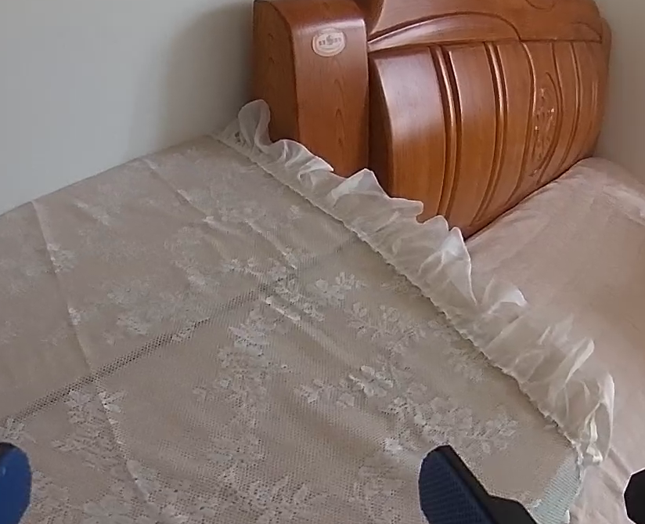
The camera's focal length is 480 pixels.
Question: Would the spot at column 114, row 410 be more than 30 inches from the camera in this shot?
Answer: No.

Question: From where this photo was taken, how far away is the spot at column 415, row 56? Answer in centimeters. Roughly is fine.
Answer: Around 69 centimeters.

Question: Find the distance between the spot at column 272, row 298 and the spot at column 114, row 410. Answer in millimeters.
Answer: About 166 millimeters apart.

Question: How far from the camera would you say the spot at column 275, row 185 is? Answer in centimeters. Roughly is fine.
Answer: Approximately 55 centimeters.

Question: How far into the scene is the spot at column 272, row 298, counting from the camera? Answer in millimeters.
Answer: Close to 418 millimeters.

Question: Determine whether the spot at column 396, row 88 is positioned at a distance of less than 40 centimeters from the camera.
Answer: No.

